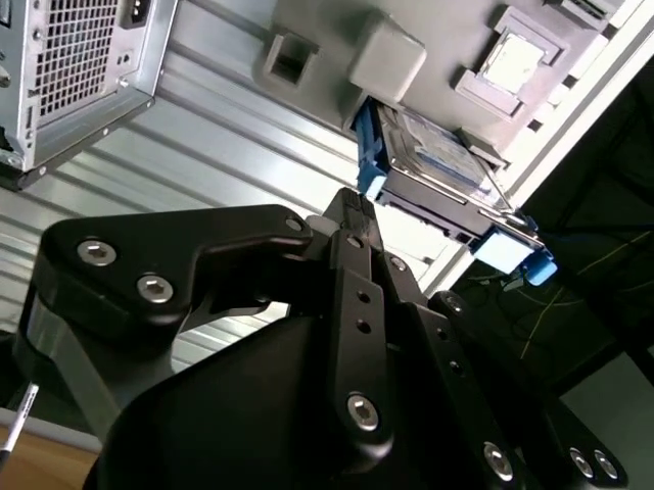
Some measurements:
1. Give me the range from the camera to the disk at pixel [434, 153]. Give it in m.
0.253
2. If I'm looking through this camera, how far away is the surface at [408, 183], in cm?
20.4
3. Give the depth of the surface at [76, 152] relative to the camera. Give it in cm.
23.9
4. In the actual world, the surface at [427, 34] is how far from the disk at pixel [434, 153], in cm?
10.9
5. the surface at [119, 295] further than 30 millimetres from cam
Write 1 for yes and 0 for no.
1
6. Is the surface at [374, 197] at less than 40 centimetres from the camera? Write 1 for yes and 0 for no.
1
